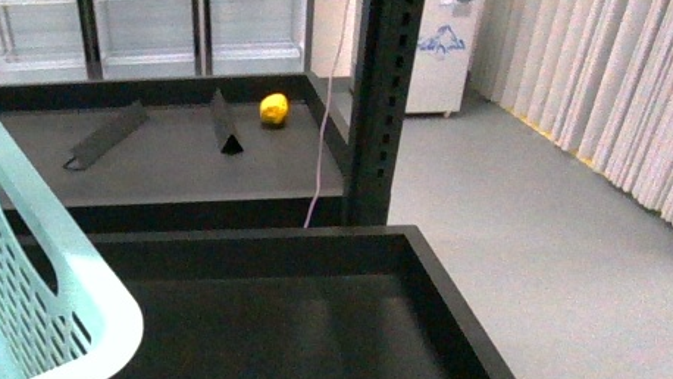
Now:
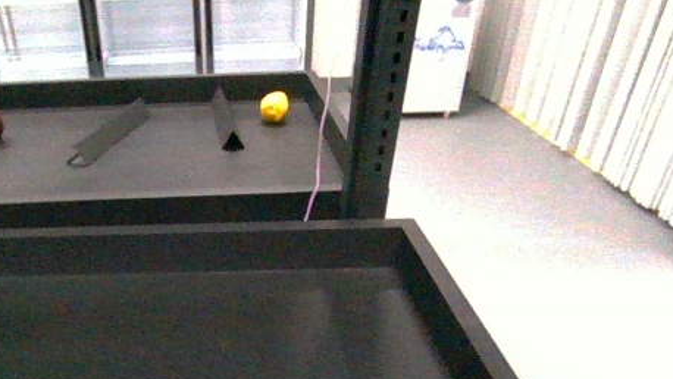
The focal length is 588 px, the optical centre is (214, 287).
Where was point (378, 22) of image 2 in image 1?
[381, 27]
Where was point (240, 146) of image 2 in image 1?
[239, 149]
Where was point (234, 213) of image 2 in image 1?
[234, 219]
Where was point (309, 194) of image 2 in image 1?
[309, 199]
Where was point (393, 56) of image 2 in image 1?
[395, 60]
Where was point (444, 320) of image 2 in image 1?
[448, 331]
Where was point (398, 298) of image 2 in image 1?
[401, 307]
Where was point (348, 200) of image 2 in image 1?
[350, 206]
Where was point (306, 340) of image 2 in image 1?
[308, 349]
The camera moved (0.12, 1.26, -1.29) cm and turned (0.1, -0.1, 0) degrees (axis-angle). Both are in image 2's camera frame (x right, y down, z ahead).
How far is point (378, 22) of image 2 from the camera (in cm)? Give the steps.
Match in image 1: (381, 27)
Lens distortion: small
With the camera's turn undone = (381, 27) rotated by (-0.1, 0.1, 0) degrees = (382, 28)
Disparity in y = 28 − 22 = 6 px, too small to triangulate
Estimated depth ≈ 73.6 cm
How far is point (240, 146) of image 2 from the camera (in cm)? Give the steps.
Match in image 1: (239, 149)
Lens distortion: small
With the camera's turn undone = (239, 149) rotated by (-0.1, 0.1, 0) degrees = (240, 150)
Disparity in y = 150 − 146 = 4 px, too small to triangulate
Estimated depth ≈ 131.3 cm
